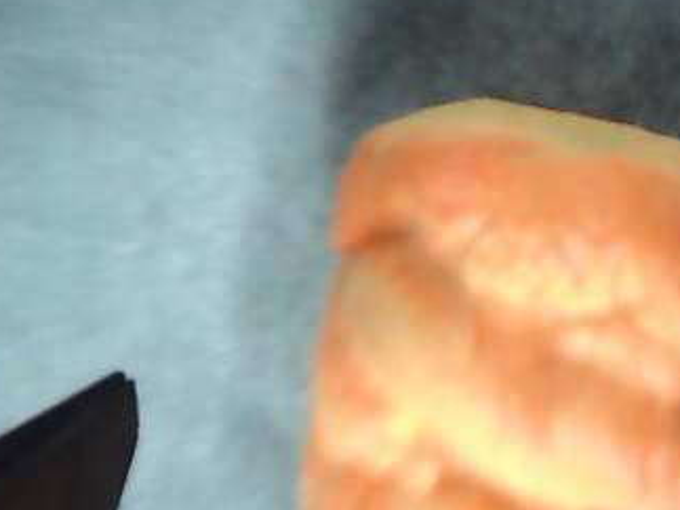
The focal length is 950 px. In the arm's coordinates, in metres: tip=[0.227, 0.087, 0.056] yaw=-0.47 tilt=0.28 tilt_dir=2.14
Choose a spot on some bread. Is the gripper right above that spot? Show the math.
Bread: at (516, 386)
Going straight down, the gripper lands at: (466, 400)
Offset right in the picture ≈ 0.008 m
Offset up in the picture ≈ 0.010 m
Picture right, in the arm's axes = (cos(yaw), sin(yaw)) = (cos(-0.47), sin(-0.47)) = (0.892, -0.453)
Picture up, in the arm's axes = (-sin(yaw), cos(yaw)) = (0.453, 0.892)
Move = offset right × picture right + offset up × picture up = 0.008 × (0.892, -0.453) + 0.010 × (0.453, 0.892) = (0.012, 0.005) m
New position = tip + move = (0.227, 0.087) + (0.012, 0.005) = (0.239, 0.092) m
Distance to move = √(0.012² + 0.005²) = 0.013 m
Lined up (within 0.02 m)? 0.013 < 0.02, so yes
